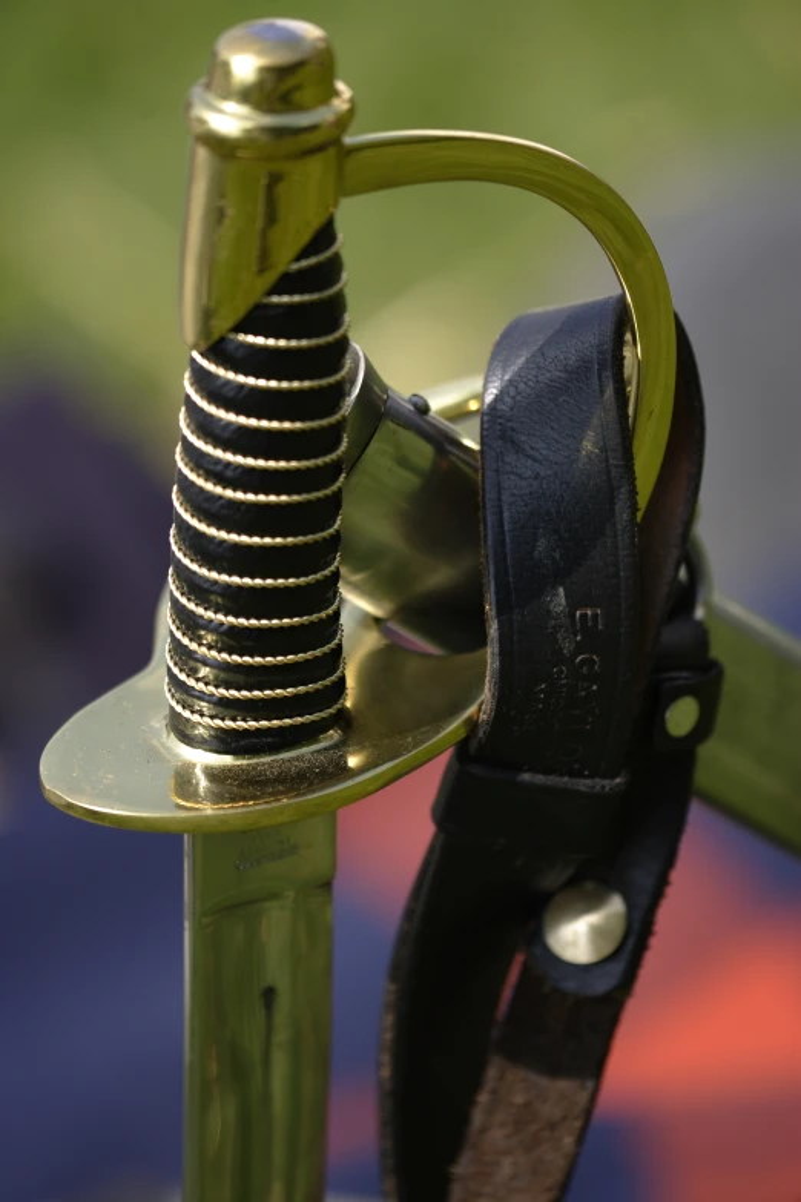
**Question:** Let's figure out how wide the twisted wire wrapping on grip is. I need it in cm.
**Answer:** 3.1

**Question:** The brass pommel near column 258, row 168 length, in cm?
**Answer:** 5.9

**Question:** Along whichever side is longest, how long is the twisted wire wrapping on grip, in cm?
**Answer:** 10.2

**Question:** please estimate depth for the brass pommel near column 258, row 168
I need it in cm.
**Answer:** 42.0

